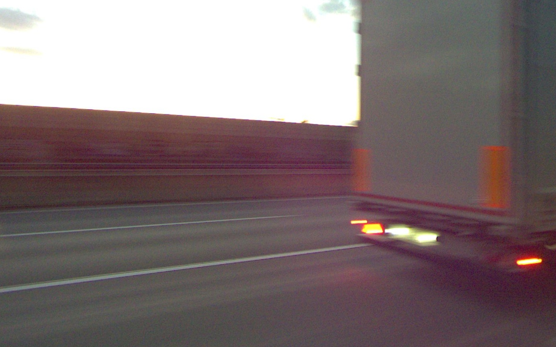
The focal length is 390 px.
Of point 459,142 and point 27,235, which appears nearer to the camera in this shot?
point 459,142

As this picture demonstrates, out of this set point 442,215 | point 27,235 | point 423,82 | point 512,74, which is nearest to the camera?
point 423,82

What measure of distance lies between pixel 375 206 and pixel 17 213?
10.9 metres

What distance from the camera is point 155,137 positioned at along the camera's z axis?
34385 mm

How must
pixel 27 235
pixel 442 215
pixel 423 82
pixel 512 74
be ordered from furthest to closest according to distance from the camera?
pixel 27 235 → pixel 512 74 → pixel 442 215 → pixel 423 82

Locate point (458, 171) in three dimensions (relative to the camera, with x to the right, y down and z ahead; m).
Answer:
(1.45, -0.01, 3.04)

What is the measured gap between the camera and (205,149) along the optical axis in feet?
119

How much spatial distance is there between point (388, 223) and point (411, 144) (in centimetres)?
57

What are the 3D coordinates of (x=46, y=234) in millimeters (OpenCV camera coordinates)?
(-4330, 1099, 7975)

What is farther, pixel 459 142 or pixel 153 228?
pixel 153 228

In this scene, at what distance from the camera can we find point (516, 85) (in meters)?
3.27

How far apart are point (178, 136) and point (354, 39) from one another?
3347 cm

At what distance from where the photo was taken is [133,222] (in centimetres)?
927

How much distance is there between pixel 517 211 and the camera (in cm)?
336

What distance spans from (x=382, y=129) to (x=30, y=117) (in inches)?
1332

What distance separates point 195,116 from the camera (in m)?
35.6

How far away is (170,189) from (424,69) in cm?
1147

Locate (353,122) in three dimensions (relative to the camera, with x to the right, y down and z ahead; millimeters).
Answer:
(608, -390, 3082)

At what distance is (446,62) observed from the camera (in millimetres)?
2916

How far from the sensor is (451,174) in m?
2.96

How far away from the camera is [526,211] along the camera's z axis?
10.9ft

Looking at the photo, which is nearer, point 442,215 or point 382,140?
point 382,140

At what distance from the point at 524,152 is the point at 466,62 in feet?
3.41
